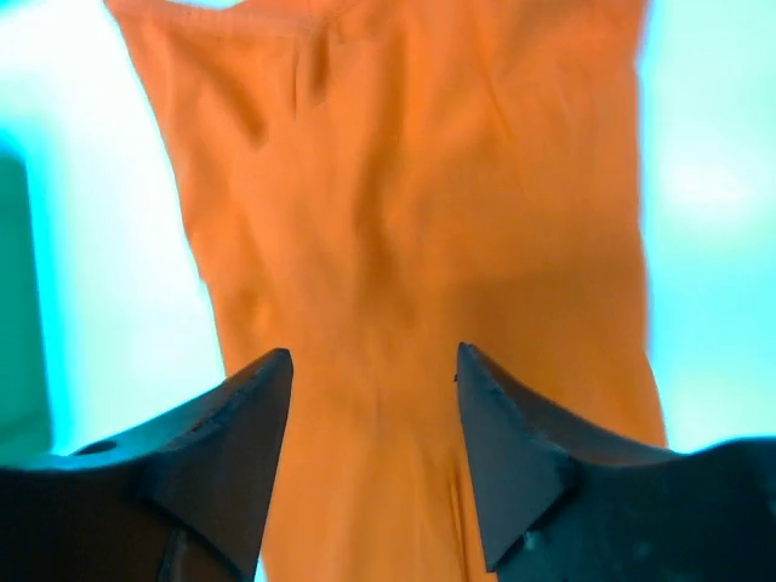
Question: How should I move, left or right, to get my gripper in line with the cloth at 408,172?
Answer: right

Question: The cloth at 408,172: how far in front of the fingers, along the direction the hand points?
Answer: 9.4 centimetres

